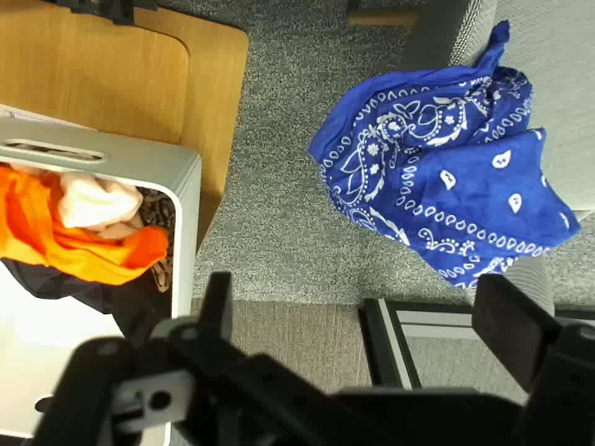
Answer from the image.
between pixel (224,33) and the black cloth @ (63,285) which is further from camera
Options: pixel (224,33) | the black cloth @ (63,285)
pixel (224,33)
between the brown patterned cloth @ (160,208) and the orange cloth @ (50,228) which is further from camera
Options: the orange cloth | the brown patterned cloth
the brown patterned cloth
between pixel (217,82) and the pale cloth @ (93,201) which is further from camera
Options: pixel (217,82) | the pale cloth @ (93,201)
pixel (217,82)
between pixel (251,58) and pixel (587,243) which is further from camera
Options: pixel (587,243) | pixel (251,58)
pixel (587,243)
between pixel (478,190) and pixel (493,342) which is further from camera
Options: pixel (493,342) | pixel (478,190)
pixel (478,190)
